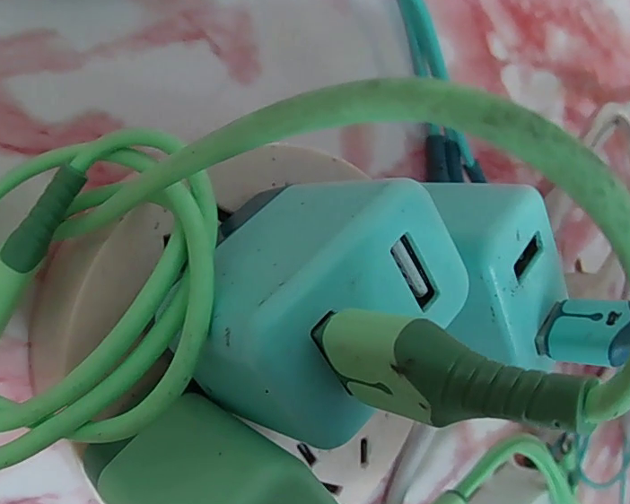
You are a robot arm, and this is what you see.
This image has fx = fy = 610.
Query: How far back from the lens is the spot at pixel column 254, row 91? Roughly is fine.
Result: about 157 mm
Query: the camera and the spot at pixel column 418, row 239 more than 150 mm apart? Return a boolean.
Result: false
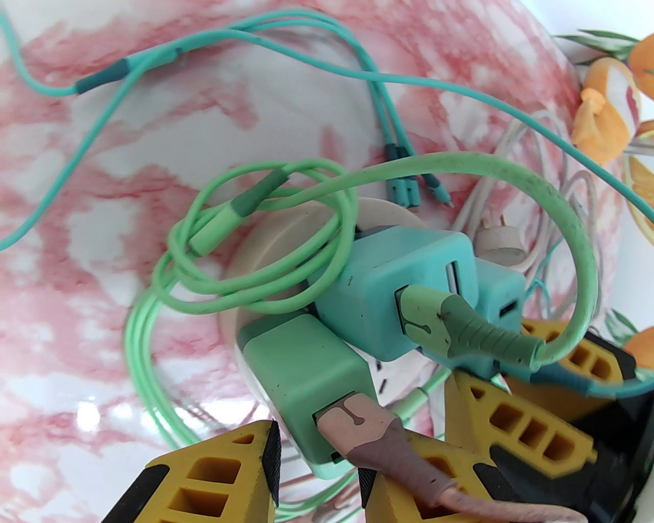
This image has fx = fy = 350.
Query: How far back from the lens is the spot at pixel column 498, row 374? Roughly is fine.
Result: about 115 mm
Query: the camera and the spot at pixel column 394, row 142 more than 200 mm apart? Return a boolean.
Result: false
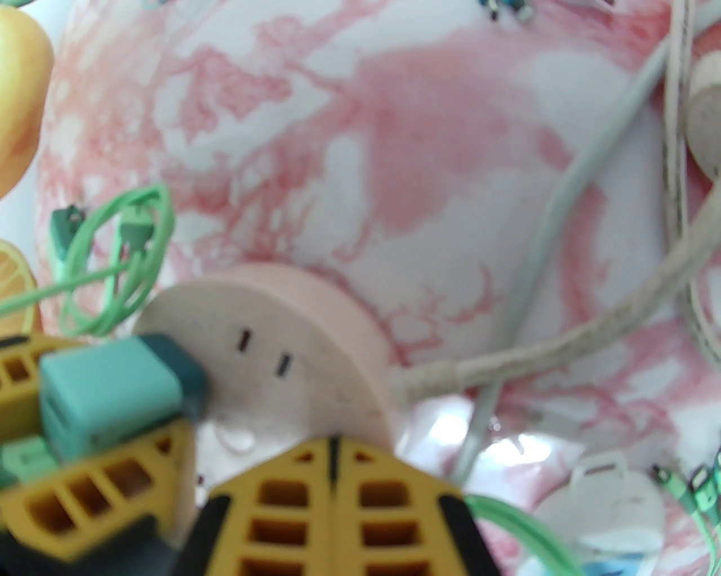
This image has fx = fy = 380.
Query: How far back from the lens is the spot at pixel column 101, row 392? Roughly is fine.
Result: about 68 mm
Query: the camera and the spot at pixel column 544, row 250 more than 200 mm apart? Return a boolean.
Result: false
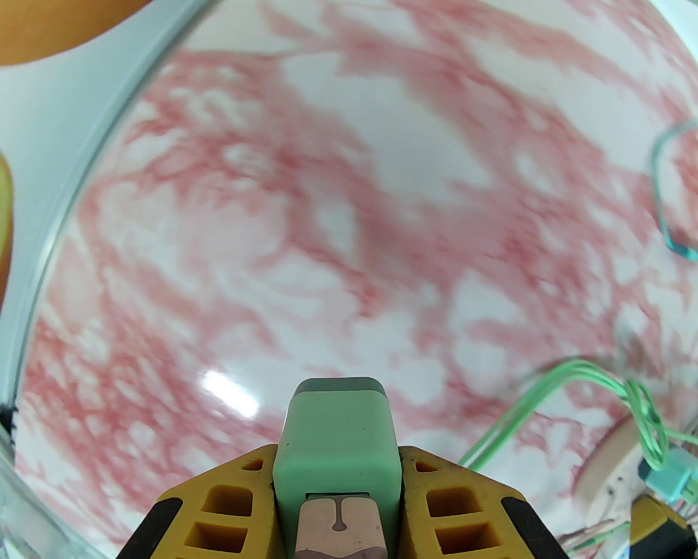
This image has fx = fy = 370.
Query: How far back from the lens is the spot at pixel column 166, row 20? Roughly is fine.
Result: about 151 mm
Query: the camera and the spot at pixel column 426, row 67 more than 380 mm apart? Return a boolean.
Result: false
